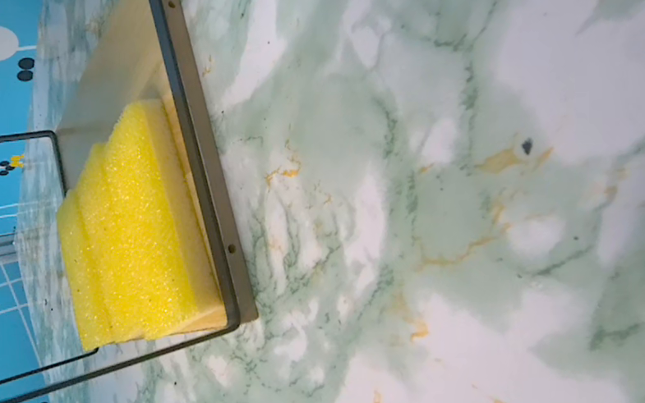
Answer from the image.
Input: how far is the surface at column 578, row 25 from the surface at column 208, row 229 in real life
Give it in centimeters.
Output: 18.3 cm
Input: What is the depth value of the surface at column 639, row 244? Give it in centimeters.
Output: 13.9 cm
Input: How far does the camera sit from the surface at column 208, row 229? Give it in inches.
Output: 10.7 in
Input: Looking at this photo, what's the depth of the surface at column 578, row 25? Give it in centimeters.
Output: 14.1 cm
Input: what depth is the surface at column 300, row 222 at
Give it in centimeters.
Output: 23.6 cm
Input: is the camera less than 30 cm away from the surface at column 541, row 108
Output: Yes
